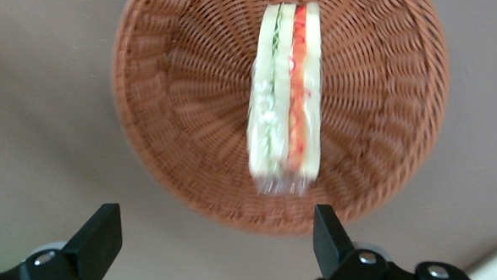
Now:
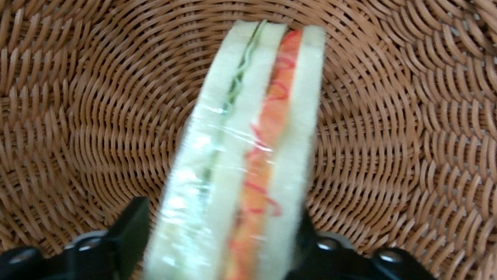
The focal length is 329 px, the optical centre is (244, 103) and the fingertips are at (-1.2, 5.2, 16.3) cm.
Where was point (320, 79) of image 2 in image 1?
[320, 31]
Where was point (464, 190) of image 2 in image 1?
[409, 89]
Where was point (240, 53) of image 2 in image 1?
[274, 23]
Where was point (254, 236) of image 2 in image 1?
[300, 106]
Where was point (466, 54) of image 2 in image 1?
[396, 8]
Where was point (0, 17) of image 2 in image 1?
[138, 19]
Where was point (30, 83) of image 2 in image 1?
[148, 57]
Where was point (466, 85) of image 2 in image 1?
[400, 26]
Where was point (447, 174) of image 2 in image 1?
[400, 82]
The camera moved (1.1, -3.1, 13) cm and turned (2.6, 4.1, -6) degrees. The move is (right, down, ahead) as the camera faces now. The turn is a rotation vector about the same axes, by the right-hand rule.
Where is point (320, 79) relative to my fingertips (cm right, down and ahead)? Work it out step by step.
Match in image 1: (320, 31)
Lens distortion: small
Without the rotation = (320, 31) rotated by (-2.6, -4.1, 6) degrees = (301, 54)
Disparity in y = 54 - 79 = -25 px
Pixels from centre = 54 - 103 = -49 px
Depth = (focal length × move down - pixels from centre × move ahead) / disparity = (329 × (-3.1) - (-49) × 13) / (-25) = (-1019.9 - (-637)) / (-25) = -382.9 / (-25) = 15.3 cm
Right of the camera = (x - centre x) × depth / focal length = (320 - 244) × 15.3 / 329 = 3.5 cm
Down from the camera = (y - centre y) × depth / focal length = (79 - 103) × 15.3 / 329 = -1.1 cm
From the fingertips = (right, down, depth) - fingertips = (3.5, -1.1, 15.3) - (-1.2, 5.2, 16.3) = (4.7, -6.3, -1.0) cm
Between the fingers? no
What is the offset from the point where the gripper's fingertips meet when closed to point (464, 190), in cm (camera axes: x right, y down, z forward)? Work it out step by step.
Match in image 1: (409, 89)
Lens distortion: small
Without the rotation = (409, 89) rotated by (-2.6, -4.1, 6) degrees = (380, 120)
Disparity in x = 380 - 464 = -84 px
Pixels from centre = 380 - 244 = 136 px
Depth = (focal length × move right - pixels from centre × move ahead) / disparity = (329 × 1.1 - 136 × 13) / (-84) = (361.9 - 1768) / (-84) = -1406.1 / (-84) = 16.7 cm
Right of the camera = (x - centre x) × depth / focal length = (464 - 244) × 16.7 / 329 = 11.2 cm
Down from the camera = (y - centre y) × depth / focal length = (190 - 103) × 16.7 / 329 = 4.4 cm
From the fingertips = (right, down, depth) - fingertips = (11.2, 4.4, 16.7) - (-1.2, 5.2, 16.3) = (12.4, -0.8, 0.4) cm
Between the fingers? no
